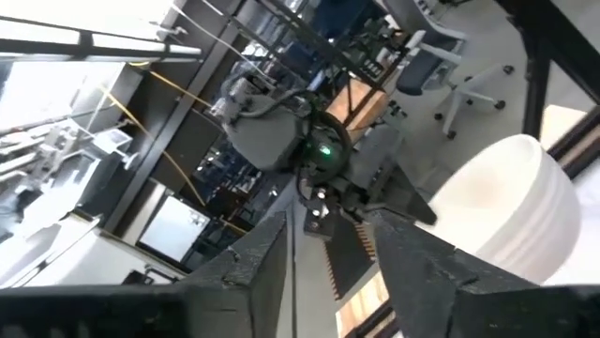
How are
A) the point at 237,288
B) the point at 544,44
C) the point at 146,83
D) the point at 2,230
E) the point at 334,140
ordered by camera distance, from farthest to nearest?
the point at 146,83
the point at 2,230
the point at 544,44
the point at 334,140
the point at 237,288

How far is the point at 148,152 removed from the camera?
14.402 feet

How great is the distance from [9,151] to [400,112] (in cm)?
400.1

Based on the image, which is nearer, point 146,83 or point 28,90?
point 28,90

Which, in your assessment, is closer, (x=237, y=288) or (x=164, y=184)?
(x=237, y=288)

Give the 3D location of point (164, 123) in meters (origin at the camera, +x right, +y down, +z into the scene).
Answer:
(-1.980, -0.698, 4.327)

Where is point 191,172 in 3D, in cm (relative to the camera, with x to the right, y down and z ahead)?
(-164.2, -0.1, 447.8)

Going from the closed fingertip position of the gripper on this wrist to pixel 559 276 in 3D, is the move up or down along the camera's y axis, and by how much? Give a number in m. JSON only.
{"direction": "down", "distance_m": 0.142}

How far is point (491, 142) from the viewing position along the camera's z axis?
2.011 m

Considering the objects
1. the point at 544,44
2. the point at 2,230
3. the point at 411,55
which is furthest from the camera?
the point at 2,230

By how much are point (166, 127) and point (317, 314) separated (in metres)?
3.317

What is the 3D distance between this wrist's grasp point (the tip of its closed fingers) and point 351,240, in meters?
2.709

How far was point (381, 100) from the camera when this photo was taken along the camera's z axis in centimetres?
178.5

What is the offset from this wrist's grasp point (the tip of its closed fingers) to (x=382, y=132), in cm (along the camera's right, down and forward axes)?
(6.6, -5.7, 18.1)

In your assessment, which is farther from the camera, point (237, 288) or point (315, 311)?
point (315, 311)

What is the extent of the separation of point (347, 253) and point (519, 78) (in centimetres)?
187.4

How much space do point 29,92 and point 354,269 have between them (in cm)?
320.8

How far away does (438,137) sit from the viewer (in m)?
2.585

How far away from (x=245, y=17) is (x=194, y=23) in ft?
2.258

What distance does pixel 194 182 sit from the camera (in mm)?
4340

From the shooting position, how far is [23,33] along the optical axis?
1259 millimetres

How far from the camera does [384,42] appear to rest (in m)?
1.802

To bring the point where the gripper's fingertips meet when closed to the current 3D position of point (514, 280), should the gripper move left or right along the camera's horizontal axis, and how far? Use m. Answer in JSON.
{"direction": "right", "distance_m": 0.032}

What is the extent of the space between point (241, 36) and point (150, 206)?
2.815 metres

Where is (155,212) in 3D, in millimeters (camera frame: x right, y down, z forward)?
(-2228, 607, 4560)

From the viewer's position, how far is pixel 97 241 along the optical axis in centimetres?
442.8

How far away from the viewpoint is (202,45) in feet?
13.653
